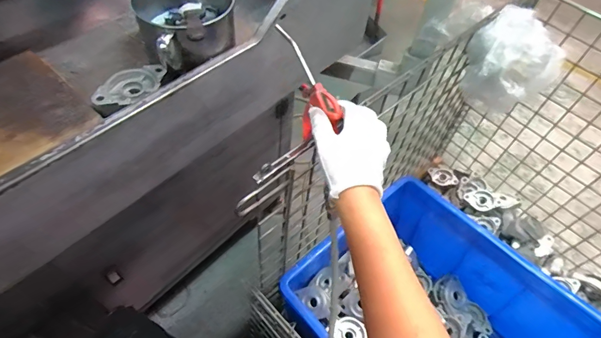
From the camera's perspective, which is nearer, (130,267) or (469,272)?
(130,267)

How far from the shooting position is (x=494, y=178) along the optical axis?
1.102 metres

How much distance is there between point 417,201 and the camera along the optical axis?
890 millimetres

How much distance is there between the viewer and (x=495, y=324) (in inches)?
33.93

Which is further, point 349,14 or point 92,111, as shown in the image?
point 349,14

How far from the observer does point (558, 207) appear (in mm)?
1001

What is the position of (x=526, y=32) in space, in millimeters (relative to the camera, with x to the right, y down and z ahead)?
(380, -229, 609)

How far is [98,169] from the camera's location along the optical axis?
438 millimetres

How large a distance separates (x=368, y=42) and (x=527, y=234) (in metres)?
1.370

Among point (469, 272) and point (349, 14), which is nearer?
point (349, 14)

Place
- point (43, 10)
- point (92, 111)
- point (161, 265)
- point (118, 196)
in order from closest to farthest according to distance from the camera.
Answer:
point (92, 111) → point (118, 196) → point (43, 10) → point (161, 265)

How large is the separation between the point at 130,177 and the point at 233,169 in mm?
426

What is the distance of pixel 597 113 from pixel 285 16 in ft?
2.418

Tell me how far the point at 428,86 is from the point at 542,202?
2.028 feet

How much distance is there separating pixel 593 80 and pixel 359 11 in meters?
0.532

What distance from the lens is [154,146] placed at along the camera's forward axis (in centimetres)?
49.2

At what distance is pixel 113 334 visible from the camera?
61.1 centimetres

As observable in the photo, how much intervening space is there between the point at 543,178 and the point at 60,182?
1108mm

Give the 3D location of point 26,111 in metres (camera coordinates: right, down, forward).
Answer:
(-0.320, -0.068, 0.423)

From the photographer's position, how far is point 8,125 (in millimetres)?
416

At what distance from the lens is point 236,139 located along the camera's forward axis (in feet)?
2.691

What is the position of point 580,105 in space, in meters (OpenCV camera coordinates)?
(0.636, -0.145, 0.823)

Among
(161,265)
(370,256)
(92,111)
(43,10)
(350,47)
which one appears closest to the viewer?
(370,256)
